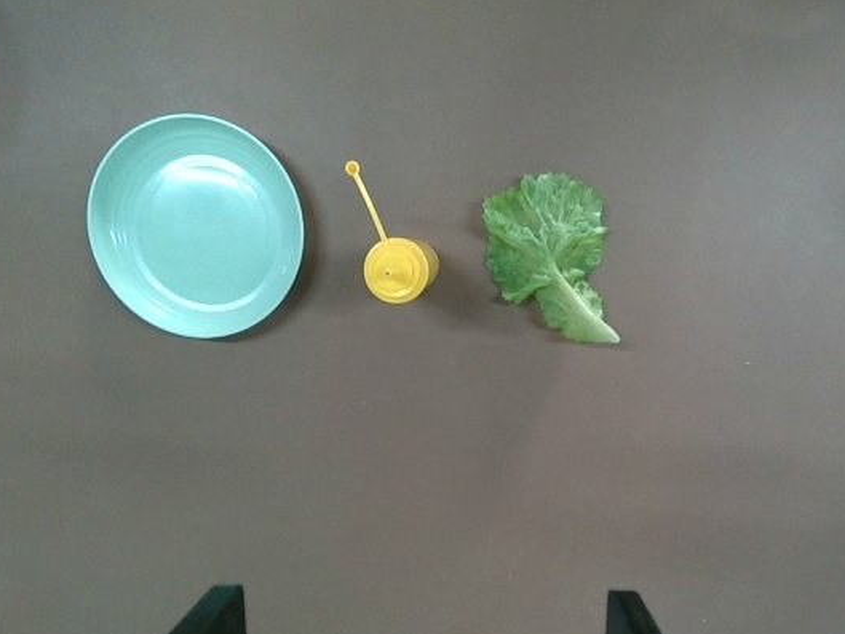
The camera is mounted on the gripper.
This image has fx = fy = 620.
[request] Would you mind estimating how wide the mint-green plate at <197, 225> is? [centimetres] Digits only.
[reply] 20
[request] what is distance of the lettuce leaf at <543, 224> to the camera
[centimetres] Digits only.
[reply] 56
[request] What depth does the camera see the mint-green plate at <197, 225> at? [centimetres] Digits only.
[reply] 58
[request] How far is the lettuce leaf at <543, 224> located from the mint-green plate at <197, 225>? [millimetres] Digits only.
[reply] 323
